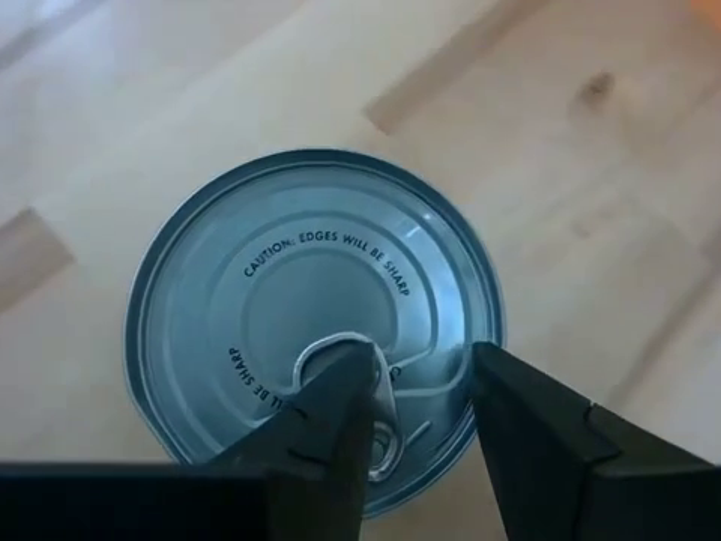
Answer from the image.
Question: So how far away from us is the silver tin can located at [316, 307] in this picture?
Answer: 11.3 centimeters

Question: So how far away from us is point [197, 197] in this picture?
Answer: 11.7 centimeters

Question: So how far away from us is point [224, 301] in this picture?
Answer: 11.3 centimeters

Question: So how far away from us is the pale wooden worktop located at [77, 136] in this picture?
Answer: 15.5 centimeters

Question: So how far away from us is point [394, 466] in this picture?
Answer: 10.8 centimeters

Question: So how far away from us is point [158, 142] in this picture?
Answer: 15.5 centimeters

